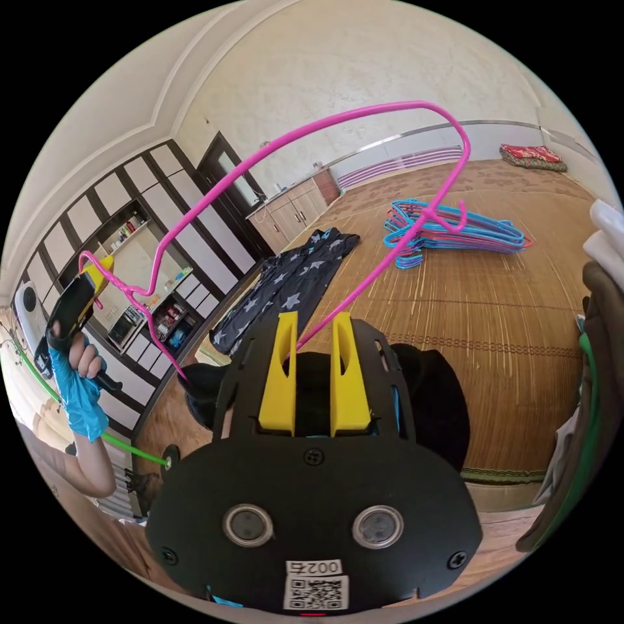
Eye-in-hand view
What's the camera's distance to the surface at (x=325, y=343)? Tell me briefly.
In this image, the depth of the surface at (x=325, y=343) is roughly 0.366 metres.
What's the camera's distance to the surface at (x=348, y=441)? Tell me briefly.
In this image, the depth of the surface at (x=348, y=441) is roughly 0.048 metres.
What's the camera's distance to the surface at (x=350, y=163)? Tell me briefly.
In this image, the depth of the surface at (x=350, y=163) is roughly 1.432 metres.
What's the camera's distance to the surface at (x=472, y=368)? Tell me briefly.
In this image, the depth of the surface at (x=472, y=368) is roughly 0.189 metres.
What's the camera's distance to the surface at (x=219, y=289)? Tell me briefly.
In this image, the depth of the surface at (x=219, y=289) is roughly 2.756 metres.
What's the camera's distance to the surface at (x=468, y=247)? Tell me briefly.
In this image, the depth of the surface at (x=468, y=247) is roughly 0.324 metres.
